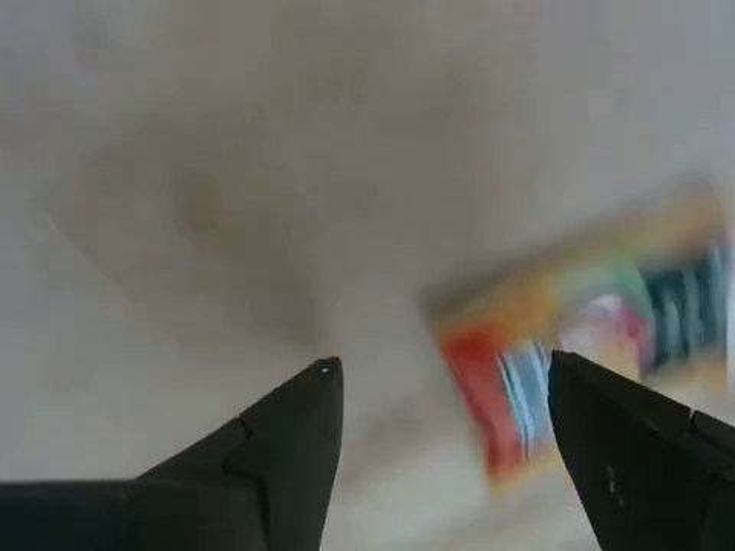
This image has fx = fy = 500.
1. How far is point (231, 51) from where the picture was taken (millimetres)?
It's about 77 millimetres away.
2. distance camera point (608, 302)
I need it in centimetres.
Depth: 11.7 centimetres.
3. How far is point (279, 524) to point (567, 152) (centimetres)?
Straight line: 8.2 centimetres.
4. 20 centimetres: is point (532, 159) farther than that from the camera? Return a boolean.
false
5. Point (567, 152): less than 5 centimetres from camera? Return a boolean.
false
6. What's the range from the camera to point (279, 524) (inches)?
Somewhere near 2.6 inches.
